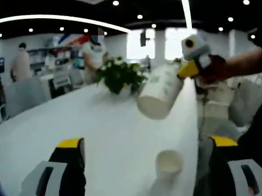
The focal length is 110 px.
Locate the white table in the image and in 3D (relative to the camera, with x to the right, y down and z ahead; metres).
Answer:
(94, 129), at (-0.184, 0.161, 0.545)

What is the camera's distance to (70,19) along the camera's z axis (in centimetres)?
274.5

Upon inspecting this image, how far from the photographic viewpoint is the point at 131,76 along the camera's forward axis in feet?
2.739

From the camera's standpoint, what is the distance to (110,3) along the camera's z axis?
112.96 inches

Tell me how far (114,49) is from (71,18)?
3618 mm

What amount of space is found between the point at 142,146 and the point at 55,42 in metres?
5.423

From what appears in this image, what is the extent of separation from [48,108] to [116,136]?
0.653m

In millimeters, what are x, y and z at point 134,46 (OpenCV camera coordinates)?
(158, -2706, 5604)

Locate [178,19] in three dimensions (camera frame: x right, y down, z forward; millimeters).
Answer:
(1911, -3268, 3605)

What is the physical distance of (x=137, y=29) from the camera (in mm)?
5302

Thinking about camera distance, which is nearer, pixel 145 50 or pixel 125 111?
pixel 125 111

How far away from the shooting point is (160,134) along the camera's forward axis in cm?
48.9

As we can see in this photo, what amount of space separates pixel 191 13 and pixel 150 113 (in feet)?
15.661

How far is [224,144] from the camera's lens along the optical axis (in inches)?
2.74

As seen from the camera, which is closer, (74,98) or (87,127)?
(87,127)

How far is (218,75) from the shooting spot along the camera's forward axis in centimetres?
23.6

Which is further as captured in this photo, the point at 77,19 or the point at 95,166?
the point at 77,19

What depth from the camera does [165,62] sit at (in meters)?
5.115
